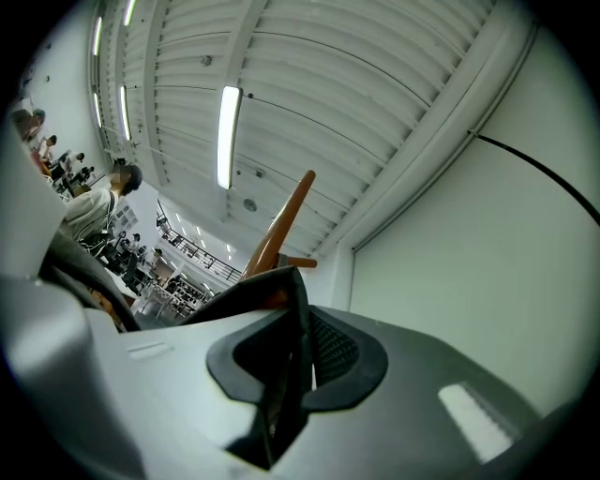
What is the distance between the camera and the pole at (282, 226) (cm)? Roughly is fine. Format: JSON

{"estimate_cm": 24}

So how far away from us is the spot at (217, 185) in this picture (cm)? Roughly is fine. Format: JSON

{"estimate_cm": 213}

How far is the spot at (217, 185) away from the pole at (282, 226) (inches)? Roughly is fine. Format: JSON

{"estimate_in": 99}

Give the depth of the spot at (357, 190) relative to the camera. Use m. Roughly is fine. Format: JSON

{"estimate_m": 1.59}

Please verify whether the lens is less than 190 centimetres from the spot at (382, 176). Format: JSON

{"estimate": true}

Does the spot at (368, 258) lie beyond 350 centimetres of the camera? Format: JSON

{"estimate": false}

